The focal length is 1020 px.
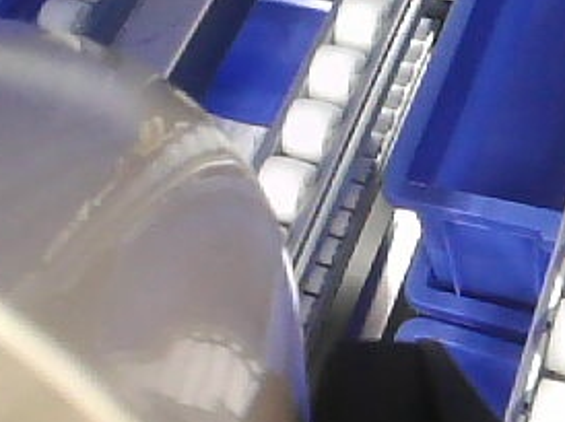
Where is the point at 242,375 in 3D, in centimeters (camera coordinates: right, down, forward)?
(-0.3, 1.4, 8.9)

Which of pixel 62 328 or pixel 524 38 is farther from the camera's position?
pixel 524 38

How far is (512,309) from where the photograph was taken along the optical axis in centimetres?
79.1

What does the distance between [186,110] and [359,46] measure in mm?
418

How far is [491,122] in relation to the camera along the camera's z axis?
0.873 metres

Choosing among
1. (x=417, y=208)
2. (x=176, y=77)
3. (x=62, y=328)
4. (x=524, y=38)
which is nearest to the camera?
(x=62, y=328)

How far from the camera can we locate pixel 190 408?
79mm

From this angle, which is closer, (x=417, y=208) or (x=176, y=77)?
(x=176, y=77)

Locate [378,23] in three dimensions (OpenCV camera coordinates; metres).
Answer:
(0.052, -0.101, 0.546)

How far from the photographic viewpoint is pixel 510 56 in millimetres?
895

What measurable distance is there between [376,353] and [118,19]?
45.0 cm

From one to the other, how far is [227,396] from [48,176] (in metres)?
0.025

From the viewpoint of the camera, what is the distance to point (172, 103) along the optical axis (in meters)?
0.124

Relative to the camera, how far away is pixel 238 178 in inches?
4.81

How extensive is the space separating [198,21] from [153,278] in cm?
44.4

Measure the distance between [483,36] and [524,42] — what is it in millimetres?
54

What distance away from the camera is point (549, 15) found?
916 mm

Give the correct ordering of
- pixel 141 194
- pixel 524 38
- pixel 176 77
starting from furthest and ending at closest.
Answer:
pixel 524 38 → pixel 176 77 → pixel 141 194

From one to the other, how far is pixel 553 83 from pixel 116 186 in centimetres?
83.1

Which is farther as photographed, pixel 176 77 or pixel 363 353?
pixel 176 77

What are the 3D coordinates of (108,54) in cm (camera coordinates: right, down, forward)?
(-2.3, -2.1, 13.5)

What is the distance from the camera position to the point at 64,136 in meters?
0.098

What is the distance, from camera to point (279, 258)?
0.116m
